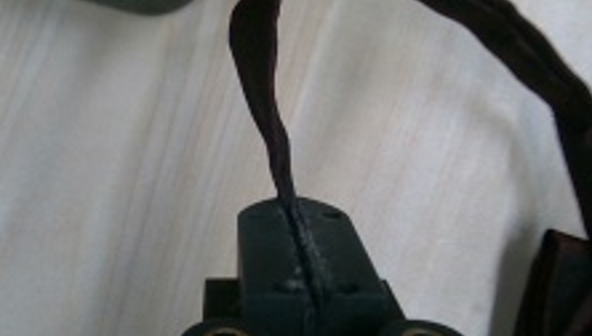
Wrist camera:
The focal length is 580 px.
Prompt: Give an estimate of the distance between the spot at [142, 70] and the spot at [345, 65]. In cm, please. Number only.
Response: 6.0

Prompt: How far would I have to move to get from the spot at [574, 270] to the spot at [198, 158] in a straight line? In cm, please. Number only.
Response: 11.1

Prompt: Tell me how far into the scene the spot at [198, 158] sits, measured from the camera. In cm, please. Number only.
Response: 16.9

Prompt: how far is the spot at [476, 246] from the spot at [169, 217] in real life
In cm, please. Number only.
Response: 9.1

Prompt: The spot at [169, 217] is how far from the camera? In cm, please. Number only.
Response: 16.6

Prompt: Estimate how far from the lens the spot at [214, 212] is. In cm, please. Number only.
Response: 16.8

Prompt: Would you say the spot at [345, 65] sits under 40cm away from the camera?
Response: Yes.

